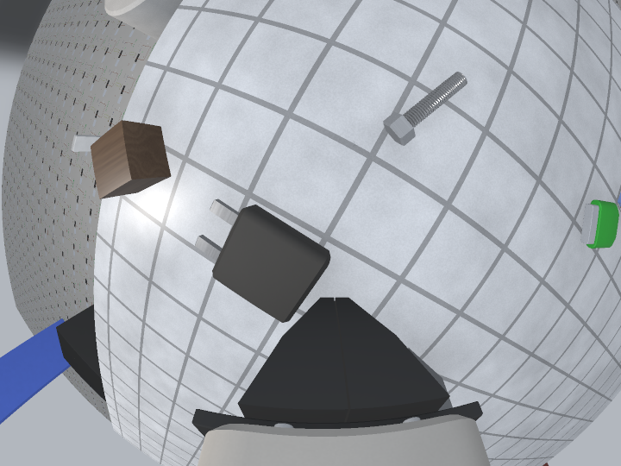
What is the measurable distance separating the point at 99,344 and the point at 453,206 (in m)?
0.339

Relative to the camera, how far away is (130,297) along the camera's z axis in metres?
0.158

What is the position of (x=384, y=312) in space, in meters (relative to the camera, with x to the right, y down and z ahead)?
(0.040, 0.043, 0.128)

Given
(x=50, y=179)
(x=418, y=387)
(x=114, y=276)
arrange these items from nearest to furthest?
(x=418, y=387) < (x=114, y=276) < (x=50, y=179)

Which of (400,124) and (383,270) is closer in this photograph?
(400,124)

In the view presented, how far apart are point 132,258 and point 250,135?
12.1 centimetres

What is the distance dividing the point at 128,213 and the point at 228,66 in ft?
0.374

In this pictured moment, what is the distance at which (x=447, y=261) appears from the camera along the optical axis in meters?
0.117

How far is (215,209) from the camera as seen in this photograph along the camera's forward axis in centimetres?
11.8

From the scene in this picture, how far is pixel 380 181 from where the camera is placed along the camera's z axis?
11.3 cm

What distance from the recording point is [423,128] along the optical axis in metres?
0.104

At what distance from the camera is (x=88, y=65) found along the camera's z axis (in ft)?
3.420

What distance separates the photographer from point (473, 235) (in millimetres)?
111

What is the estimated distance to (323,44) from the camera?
0.101 meters

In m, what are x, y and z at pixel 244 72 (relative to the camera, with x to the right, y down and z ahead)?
(-0.034, -0.083, 0.110)

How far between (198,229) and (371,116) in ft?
0.355

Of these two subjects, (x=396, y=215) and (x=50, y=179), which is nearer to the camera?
(x=396, y=215)
